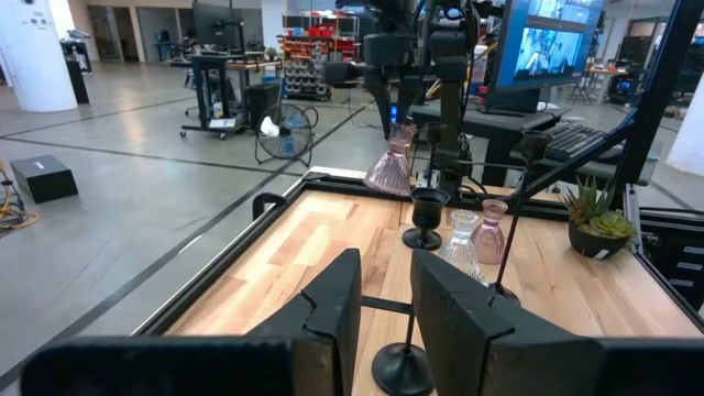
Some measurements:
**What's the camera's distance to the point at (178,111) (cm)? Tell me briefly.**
The distance between the lens and the point at (178,111) is 446.8 cm.

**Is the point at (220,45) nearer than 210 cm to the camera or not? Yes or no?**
No

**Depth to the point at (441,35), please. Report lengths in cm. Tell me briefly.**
The distance between the lens and the point at (441,35) is 40.8 cm.

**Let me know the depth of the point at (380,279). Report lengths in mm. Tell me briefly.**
Measured from the camera, the point at (380,279) is 527 mm away.

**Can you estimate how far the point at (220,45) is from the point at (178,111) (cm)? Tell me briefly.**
The point at (220,45) lies at a distance from the point at (178,111) of about 123.4 cm.

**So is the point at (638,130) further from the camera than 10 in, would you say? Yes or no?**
Yes

